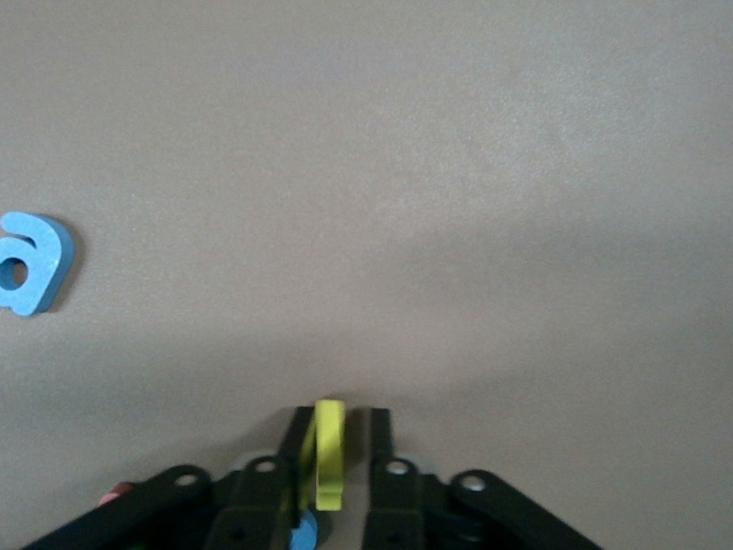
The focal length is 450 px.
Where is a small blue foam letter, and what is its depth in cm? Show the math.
Position in the image: (41, 245)
Endpoints: (37, 214), (37, 312)
Span in the image = 312 - 214 = 98 px
Real span: about 3.3 cm
Depth = focal length * real span / span in the image = 450 * 3.3 / 98 = 15.2 cm
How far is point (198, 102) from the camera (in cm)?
15.9
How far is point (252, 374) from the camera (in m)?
0.165
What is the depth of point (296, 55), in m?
0.161
